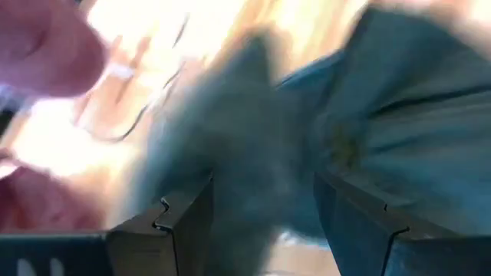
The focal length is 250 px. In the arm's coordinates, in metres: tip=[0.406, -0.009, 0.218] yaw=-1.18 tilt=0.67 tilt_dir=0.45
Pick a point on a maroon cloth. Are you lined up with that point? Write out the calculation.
Maroon cloth: at (51, 47)
Where the gripper would land if it went straight down: (263, 209)
Offset right in the image ≈ -0.252 m
Offset up in the image ≈ 0.184 m
Image right, in the arm's axes = (cos(yaw), sin(yaw)) = (cos(-1.18), sin(-1.18)) = (0.381, -0.925)
Image up, in the arm's axes = (-sin(yaw), cos(yaw)) = (0.925, 0.381)
Move = offset right · image right + offset up · image up = -0.252 · (0.381, -0.925) + 0.184 · (0.925, 0.381) = (0.074, 0.303) m
Goal = tip + move = (0.406, -0.009) + (0.074, 0.303) = (0.480, 0.294) m
Distance to move = √(0.074² + 0.303²) = 0.312 m
Lined up (within 0.02 m)? 0.312 ≥ 0.02, so no
